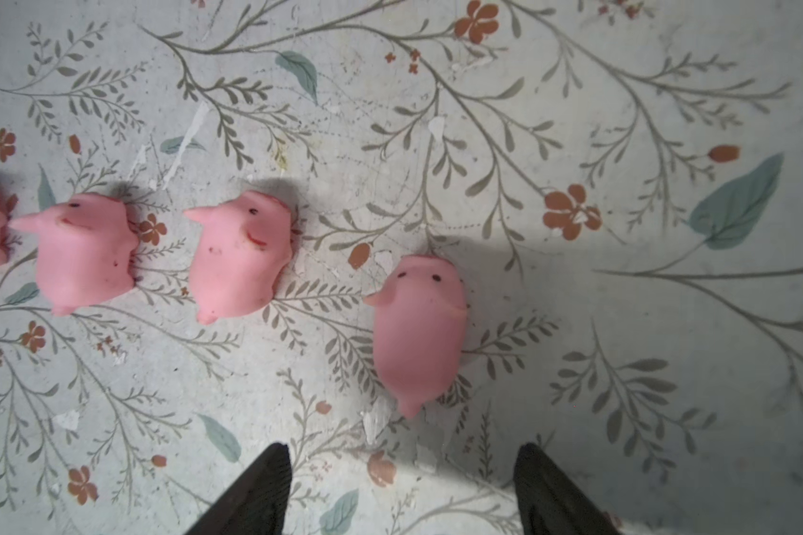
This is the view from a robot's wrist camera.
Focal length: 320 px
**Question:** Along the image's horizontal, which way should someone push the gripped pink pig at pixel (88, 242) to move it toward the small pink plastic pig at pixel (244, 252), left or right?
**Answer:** right

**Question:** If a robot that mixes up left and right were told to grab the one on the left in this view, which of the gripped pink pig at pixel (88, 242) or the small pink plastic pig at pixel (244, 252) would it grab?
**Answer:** the small pink plastic pig

